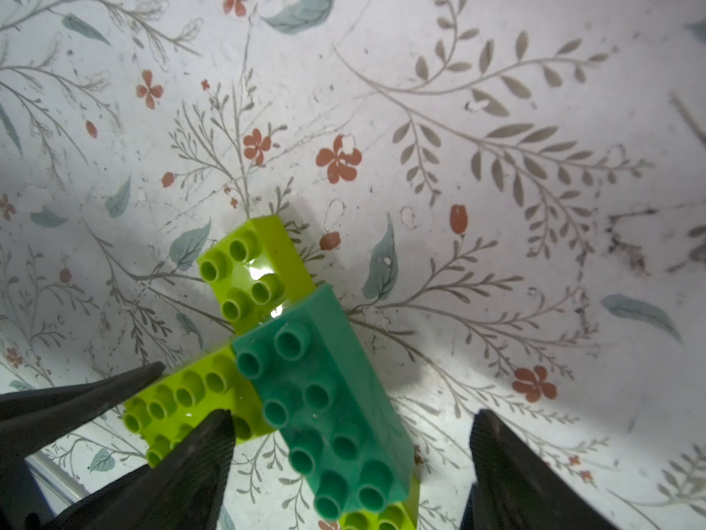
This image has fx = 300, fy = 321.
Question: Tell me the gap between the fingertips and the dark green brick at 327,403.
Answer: Close to 1.8 centimeters.

